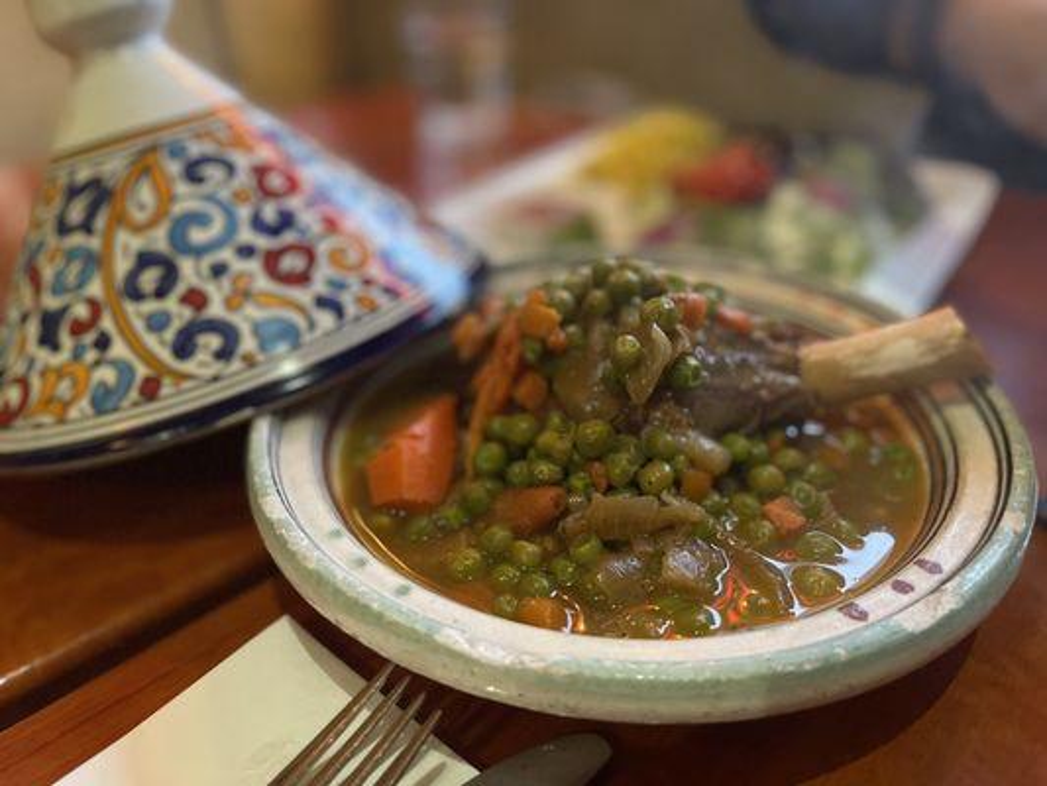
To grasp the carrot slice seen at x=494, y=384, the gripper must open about 15 mm.
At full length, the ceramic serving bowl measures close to 224 mm.
